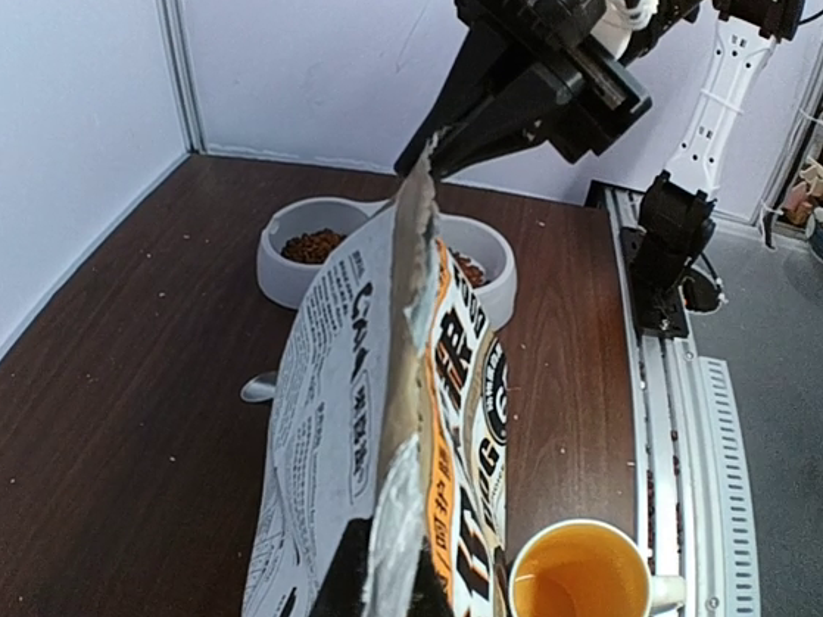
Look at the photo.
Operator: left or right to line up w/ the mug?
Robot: Right.
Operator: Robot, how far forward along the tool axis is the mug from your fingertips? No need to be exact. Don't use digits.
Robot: Twelve centimetres.
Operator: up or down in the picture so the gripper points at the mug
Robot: Down.
